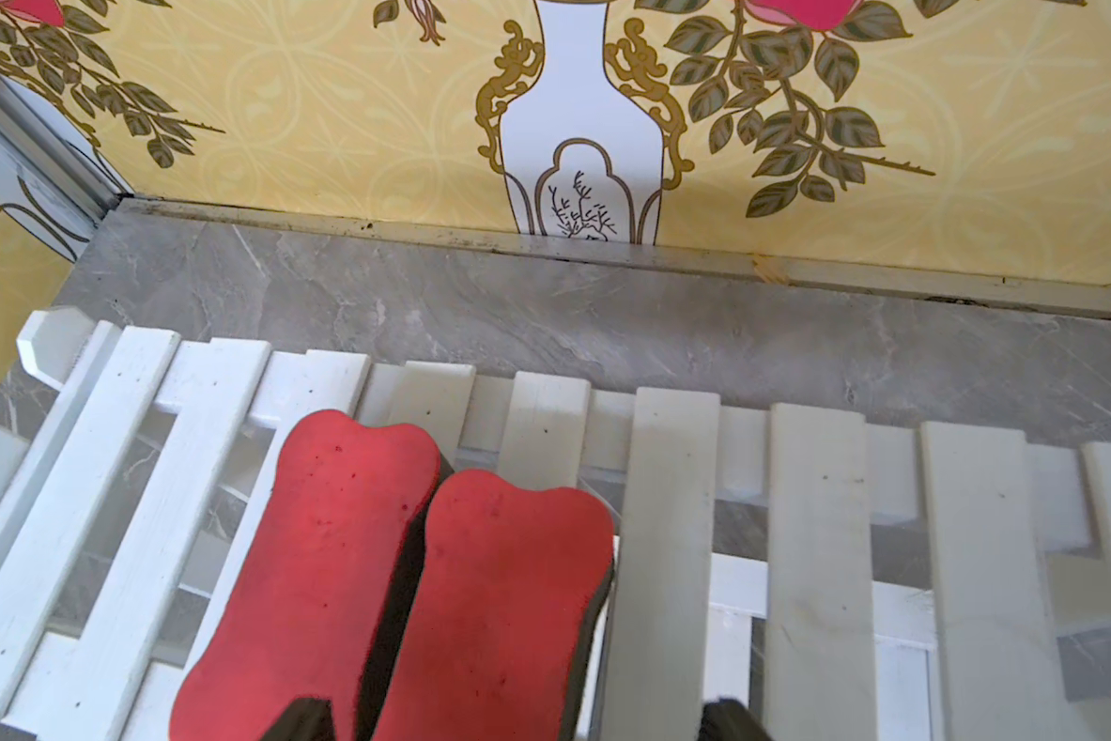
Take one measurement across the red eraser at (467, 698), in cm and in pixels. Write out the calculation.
Real size ≈ 3.3 cm
Edge pixels: (390, 684), (575, 720)
Size in pixels = sqrt((575 - 390)^2 + (720 - 684)^2) = 188 px
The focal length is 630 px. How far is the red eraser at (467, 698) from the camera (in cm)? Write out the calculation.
Depth = focal length * real size / size in pixels = 630 * 3.3 / 188 = 11.1 cm
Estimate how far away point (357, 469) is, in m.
0.137
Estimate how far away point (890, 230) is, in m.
0.466
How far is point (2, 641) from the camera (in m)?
0.155
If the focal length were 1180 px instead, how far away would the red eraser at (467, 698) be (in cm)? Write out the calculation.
Depth = focal length * real size / size in pixels = 1180 * 3.3 / 188 = 20.7 cm
